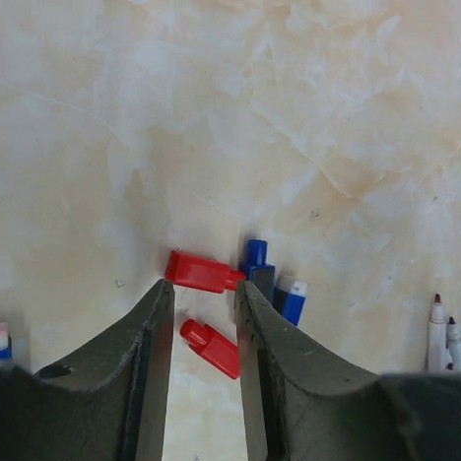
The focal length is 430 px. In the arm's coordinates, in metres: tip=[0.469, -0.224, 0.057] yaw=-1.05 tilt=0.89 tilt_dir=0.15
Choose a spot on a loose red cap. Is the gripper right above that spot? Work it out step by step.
Loose red cap: pixel (210, 347)
Where the gripper would land: (179, 280)
Offset right in the image: about 0.015 m
Offset up in the image: about -0.030 m
Image right, in the arm's axes = (cos(yaw), sin(yaw)) = (cos(-1.05), sin(-1.05)) = (0.498, -0.867)
Image up, in the arm's axes = (-sin(yaw), cos(yaw)) = (0.867, 0.498)
Move = offset right * image right + offset up * image up = 0.015 * (0.498, -0.867) + (-0.030) * (0.867, 0.498) = (-0.019, -0.028) m
Target = tip + move = (0.469, -0.224) + (-0.019, -0.028) = (0.450, -0.252) m
Length of the move = sqrt((-0.019)^2 + (-0.028)^2) = 0.034 m
Lined up (within 0.02 m)? 0.034 >= 0.02, so no
